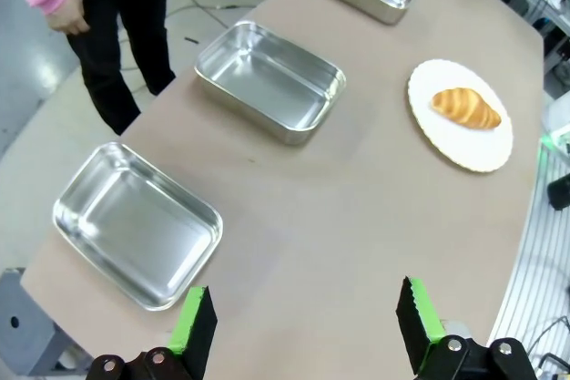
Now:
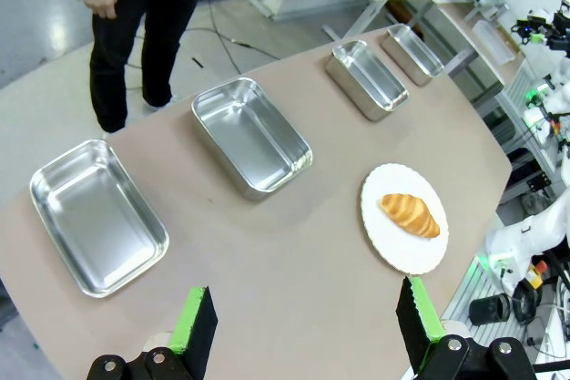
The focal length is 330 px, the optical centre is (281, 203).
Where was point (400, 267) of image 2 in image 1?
[474, 168]
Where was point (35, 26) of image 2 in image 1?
[20, 75]
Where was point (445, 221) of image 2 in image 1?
[502, 107]
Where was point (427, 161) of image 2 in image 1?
[461, 50]
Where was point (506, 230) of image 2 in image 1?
[558, 102]
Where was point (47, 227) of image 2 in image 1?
[88, 258]
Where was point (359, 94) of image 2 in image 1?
[366, 1]
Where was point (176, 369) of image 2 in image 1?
on the gripper
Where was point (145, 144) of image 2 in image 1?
[161, 129]
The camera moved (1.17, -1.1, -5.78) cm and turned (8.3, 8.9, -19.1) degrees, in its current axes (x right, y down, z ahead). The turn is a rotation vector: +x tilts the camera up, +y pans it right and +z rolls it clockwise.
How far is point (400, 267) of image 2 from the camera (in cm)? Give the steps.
Same point in image 1: (474, 168)
Lens distortion: too large to triangulate
Estimated depth: about 55.2 cm
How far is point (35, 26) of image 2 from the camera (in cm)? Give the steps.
Same point in image 1: (20, 75)
Lens distortion: too large to triangulate
Estimated depth: about 133.7 cm
